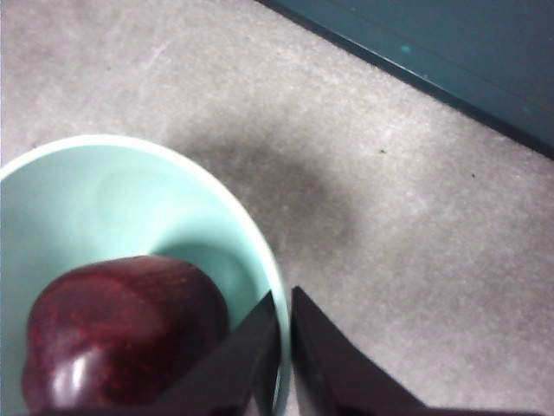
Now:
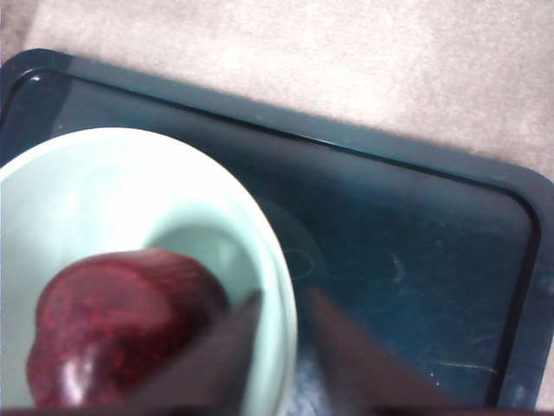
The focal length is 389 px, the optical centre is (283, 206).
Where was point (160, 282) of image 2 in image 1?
moved
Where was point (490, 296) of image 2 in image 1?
out of view
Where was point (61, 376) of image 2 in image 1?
moved
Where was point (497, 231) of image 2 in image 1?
out of view
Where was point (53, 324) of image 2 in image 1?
moved
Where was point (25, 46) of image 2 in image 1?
out of view
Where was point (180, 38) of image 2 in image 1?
out of view
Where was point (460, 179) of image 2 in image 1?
out of view
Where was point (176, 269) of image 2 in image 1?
moved
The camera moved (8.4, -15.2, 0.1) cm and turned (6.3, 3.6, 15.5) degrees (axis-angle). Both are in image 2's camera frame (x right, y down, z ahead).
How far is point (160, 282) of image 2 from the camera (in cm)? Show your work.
In image 1: it moved, so can't triangulate
Depth by eye ~ 11.9 cm
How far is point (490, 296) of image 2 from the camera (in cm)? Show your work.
In image 1: out of view, so can't triangulate
Depth by eye ~ 14.4 cm
